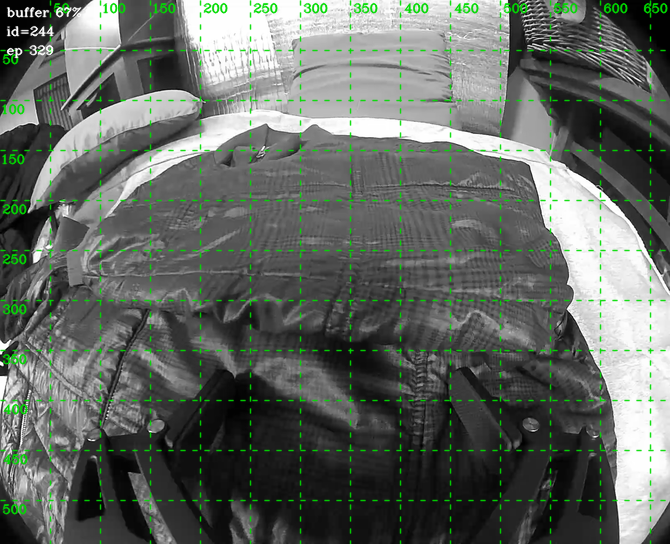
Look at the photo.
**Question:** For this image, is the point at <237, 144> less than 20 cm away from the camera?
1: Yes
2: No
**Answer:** 2: No

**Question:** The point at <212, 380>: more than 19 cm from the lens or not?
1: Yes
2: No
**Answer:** 2: No

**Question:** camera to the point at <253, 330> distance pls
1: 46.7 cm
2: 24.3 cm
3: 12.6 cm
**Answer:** 3: 12.6 cm

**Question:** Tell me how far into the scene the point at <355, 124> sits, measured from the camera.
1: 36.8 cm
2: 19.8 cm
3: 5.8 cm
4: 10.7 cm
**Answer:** 1: 36.8 cm

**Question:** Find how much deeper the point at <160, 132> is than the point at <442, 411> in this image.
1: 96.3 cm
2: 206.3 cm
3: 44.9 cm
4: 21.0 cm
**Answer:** 4: 21.0 cm

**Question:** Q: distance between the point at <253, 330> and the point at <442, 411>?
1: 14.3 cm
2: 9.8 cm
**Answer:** 2: 9.8 cm

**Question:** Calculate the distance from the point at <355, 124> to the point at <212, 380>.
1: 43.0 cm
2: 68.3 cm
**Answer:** 1: 43.0 cm

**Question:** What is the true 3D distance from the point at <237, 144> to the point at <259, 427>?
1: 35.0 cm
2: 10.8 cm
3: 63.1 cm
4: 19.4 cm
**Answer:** 1: 35.0 cm

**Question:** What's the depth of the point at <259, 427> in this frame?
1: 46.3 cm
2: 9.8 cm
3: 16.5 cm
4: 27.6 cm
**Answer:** 2: 9.8 cm

